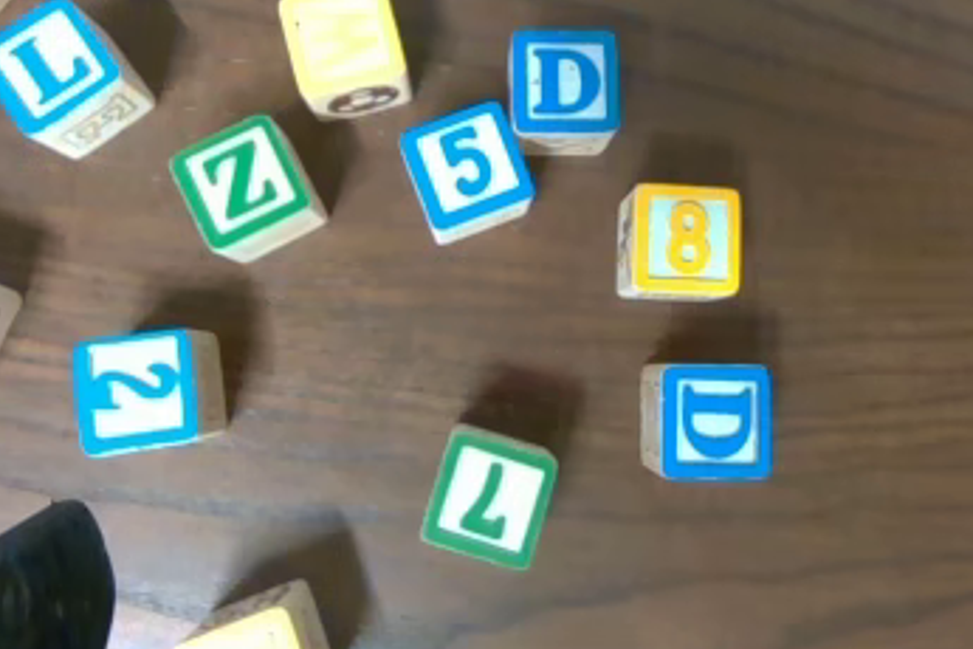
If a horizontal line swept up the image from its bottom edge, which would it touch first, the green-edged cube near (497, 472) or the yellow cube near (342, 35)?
the green-edged cube

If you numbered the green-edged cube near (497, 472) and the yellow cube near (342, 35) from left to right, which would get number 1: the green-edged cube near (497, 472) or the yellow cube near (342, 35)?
the yellow cube

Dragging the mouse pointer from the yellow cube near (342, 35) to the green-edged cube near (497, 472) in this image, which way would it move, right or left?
right

